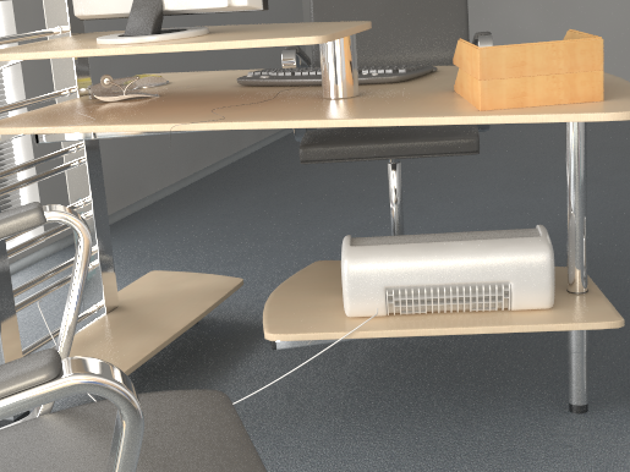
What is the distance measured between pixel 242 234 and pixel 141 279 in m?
1.04

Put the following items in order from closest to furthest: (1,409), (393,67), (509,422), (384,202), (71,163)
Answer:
(1,409) → (509,422) → (393,67) → (71,163) → (384,202)

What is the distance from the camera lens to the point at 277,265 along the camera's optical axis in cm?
377

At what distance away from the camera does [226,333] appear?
3127 millimetres

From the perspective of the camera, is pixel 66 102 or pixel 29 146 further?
pixel 29 146

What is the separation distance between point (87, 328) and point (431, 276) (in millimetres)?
1024

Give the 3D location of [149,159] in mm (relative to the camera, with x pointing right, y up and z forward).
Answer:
(-757, 351, 4942)

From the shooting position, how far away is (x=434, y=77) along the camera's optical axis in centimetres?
257

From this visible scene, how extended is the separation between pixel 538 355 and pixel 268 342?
733 millimetres

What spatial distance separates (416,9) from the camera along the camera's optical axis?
11.0 feet

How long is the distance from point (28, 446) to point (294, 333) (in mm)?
1105

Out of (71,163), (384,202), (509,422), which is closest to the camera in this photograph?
(509,422)

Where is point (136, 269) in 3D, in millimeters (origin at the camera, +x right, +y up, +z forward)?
(-639, -120, 3851)

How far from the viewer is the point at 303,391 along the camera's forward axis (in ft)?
8.76

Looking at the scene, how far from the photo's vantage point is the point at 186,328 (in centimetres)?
280

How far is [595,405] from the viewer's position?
2.49 meters

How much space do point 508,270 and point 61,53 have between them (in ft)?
3.36

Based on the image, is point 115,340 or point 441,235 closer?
point 441,235

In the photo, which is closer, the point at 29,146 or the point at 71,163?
the point at 71,163

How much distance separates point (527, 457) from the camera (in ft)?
7.41

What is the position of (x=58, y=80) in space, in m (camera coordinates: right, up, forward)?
(-0.67, 0.41, 2.79)

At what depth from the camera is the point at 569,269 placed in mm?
2376

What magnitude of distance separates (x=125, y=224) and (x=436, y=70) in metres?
2.19
